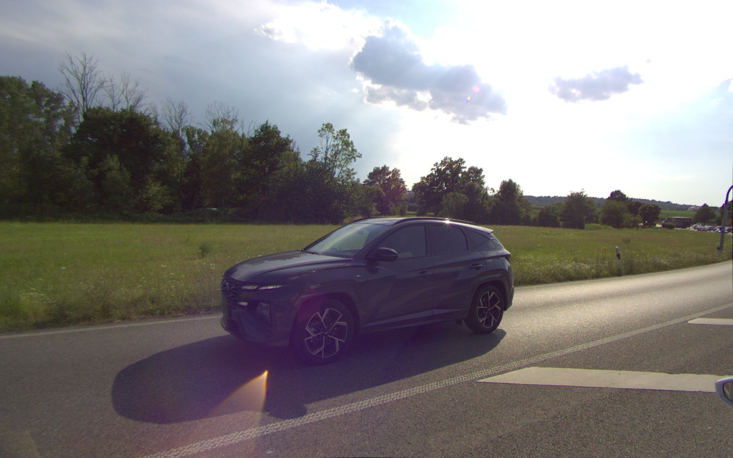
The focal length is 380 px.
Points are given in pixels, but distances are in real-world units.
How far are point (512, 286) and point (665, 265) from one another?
52.6 ft

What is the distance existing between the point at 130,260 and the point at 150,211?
41728 millimetres

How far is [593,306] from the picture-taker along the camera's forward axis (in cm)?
749

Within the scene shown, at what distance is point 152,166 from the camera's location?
159ft

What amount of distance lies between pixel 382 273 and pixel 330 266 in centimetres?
64

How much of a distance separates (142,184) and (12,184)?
12171 millimetres

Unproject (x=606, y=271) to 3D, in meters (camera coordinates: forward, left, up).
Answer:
(14.10, -8.89, -1.45)

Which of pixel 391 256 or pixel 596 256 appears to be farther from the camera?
pixel 596 256

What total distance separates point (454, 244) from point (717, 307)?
20.3ft

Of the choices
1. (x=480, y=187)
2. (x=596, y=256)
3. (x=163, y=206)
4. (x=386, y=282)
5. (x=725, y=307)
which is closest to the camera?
(x=386, y=282)

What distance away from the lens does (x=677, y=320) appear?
6.39 m

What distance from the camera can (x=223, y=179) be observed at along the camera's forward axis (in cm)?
4909

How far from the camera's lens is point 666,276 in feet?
42.9

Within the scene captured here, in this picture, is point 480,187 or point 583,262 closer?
point 583,262

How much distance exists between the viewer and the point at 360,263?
4.57m

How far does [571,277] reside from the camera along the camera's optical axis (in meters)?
12.1

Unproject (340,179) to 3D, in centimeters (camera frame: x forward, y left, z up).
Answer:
(5229, 405, 695)

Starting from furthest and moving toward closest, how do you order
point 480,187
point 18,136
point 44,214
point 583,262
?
point 480,187 > point 18,136 > point 44,214 > point 583,262

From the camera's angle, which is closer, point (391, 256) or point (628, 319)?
point (391, 256)

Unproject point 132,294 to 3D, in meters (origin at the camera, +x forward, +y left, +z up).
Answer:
(6.78, 4.27, -1.10)

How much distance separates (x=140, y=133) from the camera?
43.6 metres

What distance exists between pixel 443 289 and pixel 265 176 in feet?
160

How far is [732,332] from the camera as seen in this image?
5.71 metres
